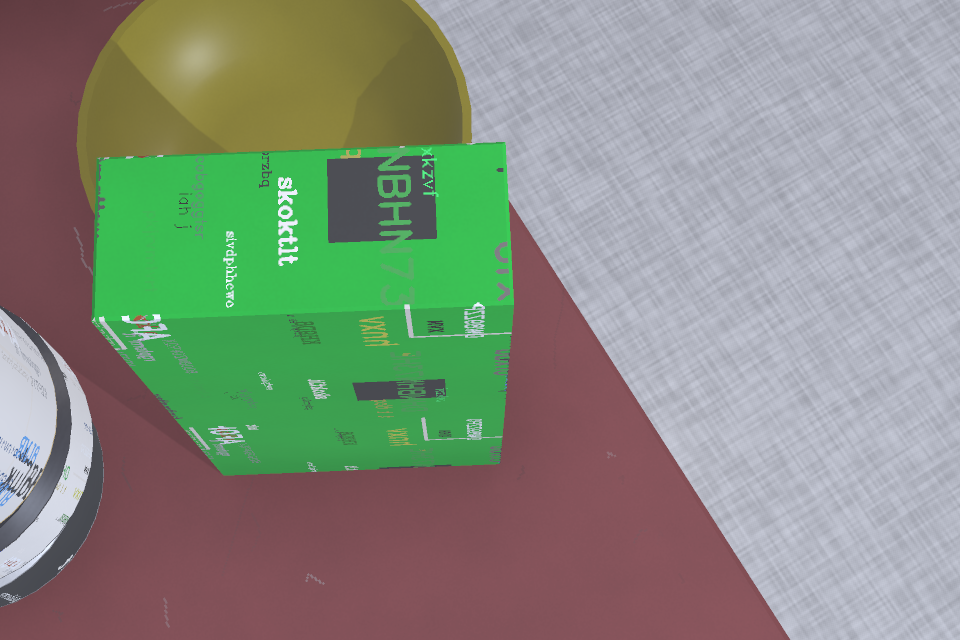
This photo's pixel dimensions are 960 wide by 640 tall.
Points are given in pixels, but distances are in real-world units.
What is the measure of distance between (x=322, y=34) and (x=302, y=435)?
0.523 feet

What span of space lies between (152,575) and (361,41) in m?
0.195

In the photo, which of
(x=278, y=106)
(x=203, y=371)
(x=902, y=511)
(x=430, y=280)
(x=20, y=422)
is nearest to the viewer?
(x=430, y=280)

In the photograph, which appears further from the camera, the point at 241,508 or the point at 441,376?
the point at 241,508

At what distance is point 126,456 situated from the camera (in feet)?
1.632

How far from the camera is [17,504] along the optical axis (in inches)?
16.37

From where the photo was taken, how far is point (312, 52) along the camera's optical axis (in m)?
0.531

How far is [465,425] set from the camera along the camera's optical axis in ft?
1.437

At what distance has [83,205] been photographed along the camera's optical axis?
522mm

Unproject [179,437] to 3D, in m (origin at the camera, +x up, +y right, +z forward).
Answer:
(-0.039, -0.100, 0.499)

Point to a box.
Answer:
(314,301)

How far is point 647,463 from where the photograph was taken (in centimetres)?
49.7

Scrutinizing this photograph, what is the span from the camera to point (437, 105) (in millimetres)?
511

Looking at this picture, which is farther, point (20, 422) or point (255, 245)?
point (20, 422)

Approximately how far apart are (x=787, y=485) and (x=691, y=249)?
9.97 inches

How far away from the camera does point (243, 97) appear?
1.738 feet

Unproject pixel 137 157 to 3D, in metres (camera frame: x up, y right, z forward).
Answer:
(0.036, -0.076, 0.334)

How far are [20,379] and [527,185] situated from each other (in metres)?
1.162
